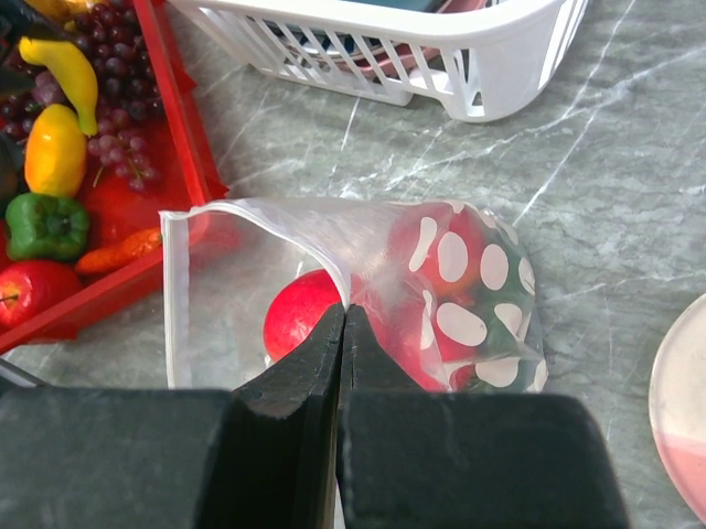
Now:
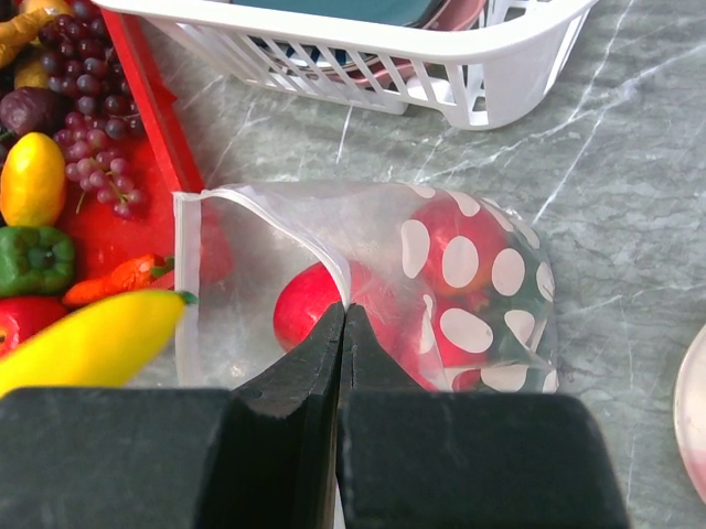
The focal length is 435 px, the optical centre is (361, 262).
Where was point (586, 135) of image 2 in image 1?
[578, 131]
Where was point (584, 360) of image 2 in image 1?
[565, 345]
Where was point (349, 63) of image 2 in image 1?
[356, 51]
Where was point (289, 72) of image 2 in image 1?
[303, 62]
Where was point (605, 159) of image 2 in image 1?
[595, 154]
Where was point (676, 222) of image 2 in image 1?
[661, 215]
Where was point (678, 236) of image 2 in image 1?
[662, 229]
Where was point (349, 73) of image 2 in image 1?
[356, 61]
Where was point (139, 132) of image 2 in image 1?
[159, 114]
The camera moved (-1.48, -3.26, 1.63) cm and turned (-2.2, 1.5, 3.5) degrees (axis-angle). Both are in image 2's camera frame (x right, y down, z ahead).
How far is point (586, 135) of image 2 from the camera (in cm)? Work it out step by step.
Same point in image 1: (578, 131)
Lens distortion: small
Without the rotation = (578, 131) rotated by (2.2, -1.5, -3.5) degrees = (558, 102)
Disparity in y = 102 - 135 = -33 px
Pixels from centre = 102 - 262 = -160 px
Depth = (focal length * move down - pixels from centre * move ahead) / disparity = (435 * (-3.26) - (-160) * 1.63) / (-33) = (-1418.1 - (-260.8)) / (-33) = -1157.3 / (-33) = 35.1 cm
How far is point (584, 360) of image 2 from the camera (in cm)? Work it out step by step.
Same point in image 1: (565, 345)
Lens distortion: small
Without the rotation = (565, 345) rotated by (2.2, -1.5, -3.5) degrees = (554, 315)
Disparity in y = 315 - 360 = -45 px
Pixels from centre = 315 - 262 = 53 px
Depth = (focal length * move down - pixels from centre * move ahead) / disparity = (435 * (-3.26) - 53 * 1.63) / (-45) = (-1418.1 - 86.39) / (-45) = -1504.49 / (-45) = 33.4 cm
